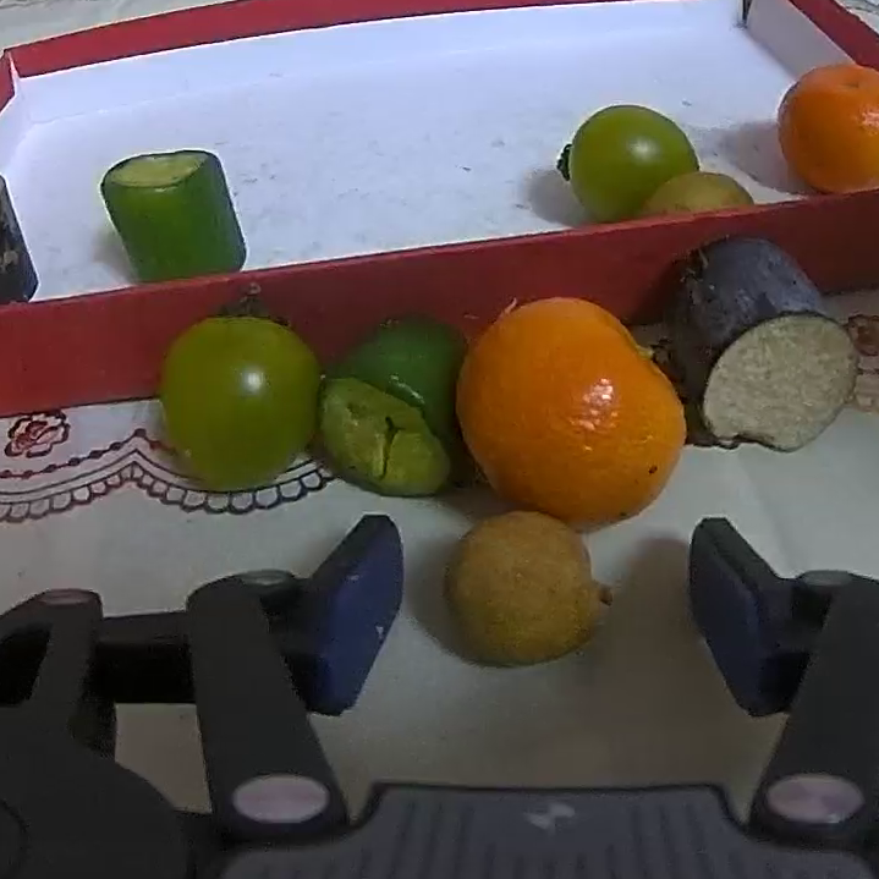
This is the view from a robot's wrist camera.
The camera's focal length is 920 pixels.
I need the green cut cylinder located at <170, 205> at the cut green fruit located at <380, 444>. Do I move it left or right in the picture?
right
To place the green cut cylinder at the cut green fruit located at <380, 444>, would a person move it down or up in the picture?
down
In terms of the image's left and right, which way does the cut green fruit located at <380, 444> go to reach the red tray located at <95, 344>?
left
Which way does the red tray located at <95, 344> have to go in the picture to reach the green cut cylinder? Up or down?
up
Is the 6 cm finger gap too small to fit the cut green fruit located at <380, 444>?
no
